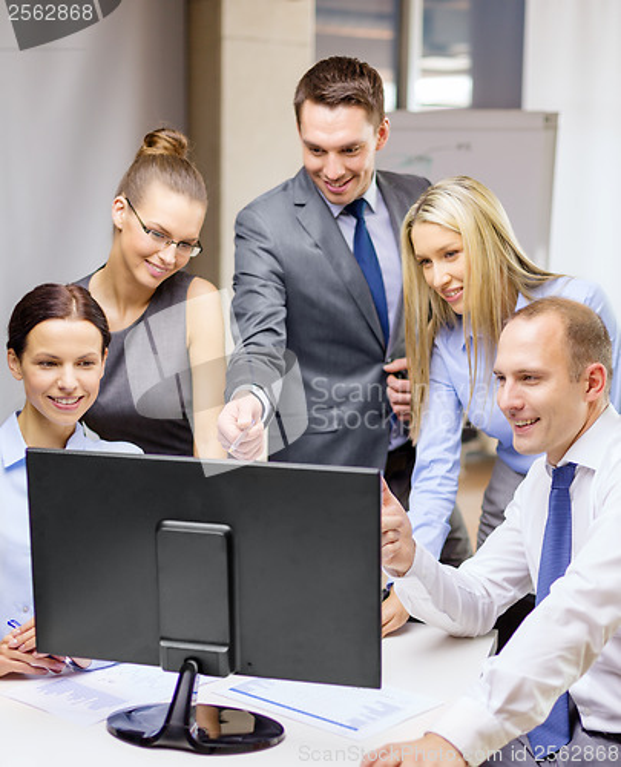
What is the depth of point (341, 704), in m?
2.834
